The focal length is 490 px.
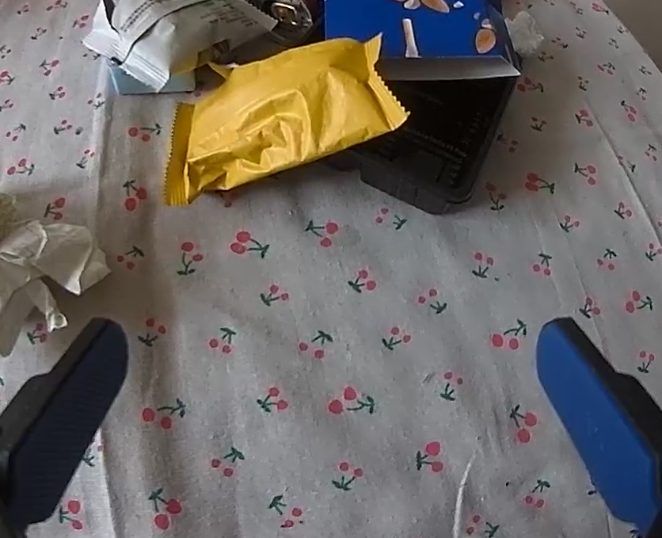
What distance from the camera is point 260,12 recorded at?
260mm

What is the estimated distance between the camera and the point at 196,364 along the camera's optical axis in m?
0.203

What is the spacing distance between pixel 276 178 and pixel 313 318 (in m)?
0.075

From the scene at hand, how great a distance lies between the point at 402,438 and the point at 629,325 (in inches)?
5.09

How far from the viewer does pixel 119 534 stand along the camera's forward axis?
0.167 m

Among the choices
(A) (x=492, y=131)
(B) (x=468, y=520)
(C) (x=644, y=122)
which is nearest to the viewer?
(B) (x=468, y=520)

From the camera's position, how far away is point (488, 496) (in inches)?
7.30

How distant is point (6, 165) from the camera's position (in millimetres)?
230

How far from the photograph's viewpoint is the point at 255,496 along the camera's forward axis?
183 mm

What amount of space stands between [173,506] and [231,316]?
0.088 meters

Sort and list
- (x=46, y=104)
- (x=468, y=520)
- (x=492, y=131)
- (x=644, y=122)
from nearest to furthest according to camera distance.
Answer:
(x=468, y=520) → (x=492, y=131) → (x=46, y=104) → (x=644, y=122)

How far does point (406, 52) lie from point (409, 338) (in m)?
0.136

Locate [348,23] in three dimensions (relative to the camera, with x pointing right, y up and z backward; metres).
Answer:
(0.009, 0.125, -0.228)

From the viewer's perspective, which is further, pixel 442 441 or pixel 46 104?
pixel 46 104

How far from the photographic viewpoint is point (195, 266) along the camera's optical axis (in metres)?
0.221

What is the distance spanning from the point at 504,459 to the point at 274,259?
0.138 meters

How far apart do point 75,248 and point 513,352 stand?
0.200 metres

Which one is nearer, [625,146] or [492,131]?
[492,131]

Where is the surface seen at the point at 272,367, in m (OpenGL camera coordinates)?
(-0.025, -0.042, -0.204)

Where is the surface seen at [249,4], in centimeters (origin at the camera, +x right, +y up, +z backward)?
(-5.0, 15.5, -25.5)

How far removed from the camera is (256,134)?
0.204m

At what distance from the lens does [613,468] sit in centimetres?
7.4

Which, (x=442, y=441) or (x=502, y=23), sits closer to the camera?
(x=442, y=441)
